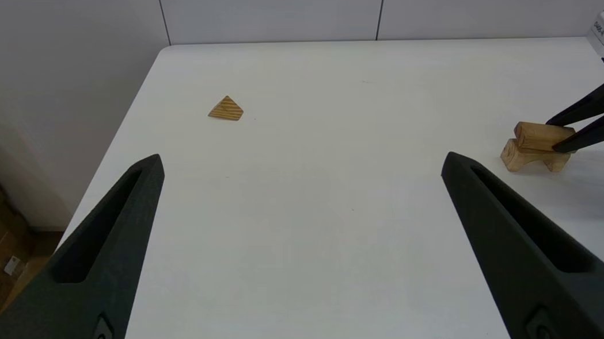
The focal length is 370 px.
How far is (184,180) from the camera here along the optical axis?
447mm

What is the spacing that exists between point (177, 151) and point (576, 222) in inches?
18.70

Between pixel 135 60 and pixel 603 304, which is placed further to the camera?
pixel 135 60

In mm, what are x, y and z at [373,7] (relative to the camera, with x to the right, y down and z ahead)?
(129, -296, 695)

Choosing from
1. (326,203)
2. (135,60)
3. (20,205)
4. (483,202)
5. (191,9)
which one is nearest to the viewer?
(483,202)

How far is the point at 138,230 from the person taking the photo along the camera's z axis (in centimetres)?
9.2

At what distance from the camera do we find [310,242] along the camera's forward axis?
1.262 feet

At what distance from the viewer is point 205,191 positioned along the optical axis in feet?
1.426

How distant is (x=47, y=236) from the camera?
1251 millimetres

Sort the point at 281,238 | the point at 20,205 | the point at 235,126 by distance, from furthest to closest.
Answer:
the point at 20,205
the point at 235,126
the point at 281,238

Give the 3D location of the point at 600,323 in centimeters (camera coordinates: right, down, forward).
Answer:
(5.1, 2.7, 6.5)

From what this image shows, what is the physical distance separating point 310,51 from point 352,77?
118 mm

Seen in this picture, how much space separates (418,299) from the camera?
0.342 meters

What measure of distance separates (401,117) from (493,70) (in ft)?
0.762

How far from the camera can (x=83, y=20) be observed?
686 mm

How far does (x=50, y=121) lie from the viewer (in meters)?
0.845

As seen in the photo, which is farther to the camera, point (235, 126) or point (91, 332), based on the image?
point (235, 126)

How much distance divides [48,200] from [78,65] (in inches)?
22.92

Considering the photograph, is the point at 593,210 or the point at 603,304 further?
the point at 593,210

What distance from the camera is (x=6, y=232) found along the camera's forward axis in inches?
43.21

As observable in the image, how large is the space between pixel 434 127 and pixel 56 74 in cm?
75.5

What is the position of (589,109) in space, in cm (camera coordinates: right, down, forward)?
(30.5, -6.3, 41.0)
